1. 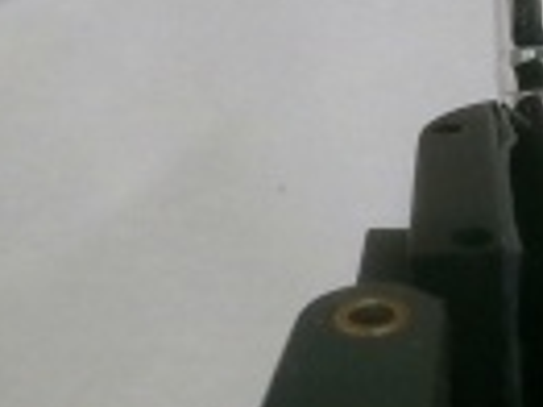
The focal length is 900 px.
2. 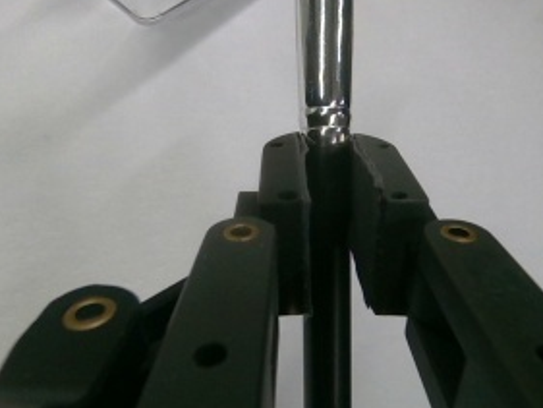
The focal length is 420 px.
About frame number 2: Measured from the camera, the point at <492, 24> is 29.0 cm away.
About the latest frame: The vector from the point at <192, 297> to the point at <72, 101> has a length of 17.8 cm.
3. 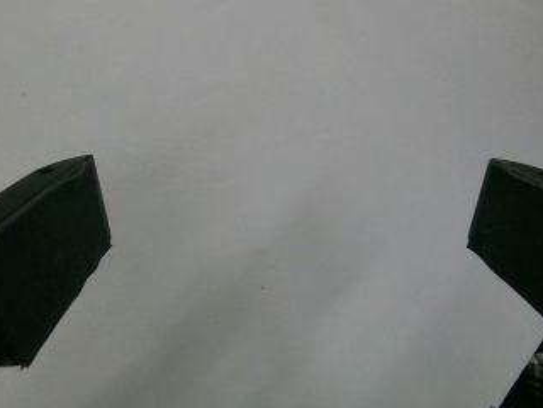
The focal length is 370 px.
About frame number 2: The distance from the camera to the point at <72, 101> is 20.8 cm.
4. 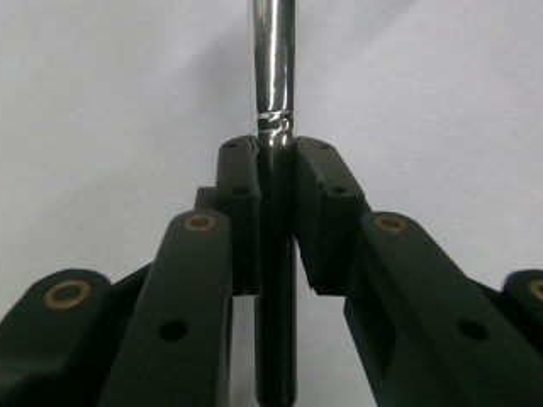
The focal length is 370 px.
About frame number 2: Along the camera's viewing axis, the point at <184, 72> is 22.6 cm out.
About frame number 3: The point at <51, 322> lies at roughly 7.1 cm from the camera.
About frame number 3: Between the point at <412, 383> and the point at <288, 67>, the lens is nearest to the point at <412, 383>.
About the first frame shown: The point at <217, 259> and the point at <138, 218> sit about 1.9 cm from each other.
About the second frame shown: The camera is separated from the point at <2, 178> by 18.6 cm.
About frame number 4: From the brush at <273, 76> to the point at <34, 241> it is 9.8 cm.
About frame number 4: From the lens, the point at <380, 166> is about 15.0 cm away.
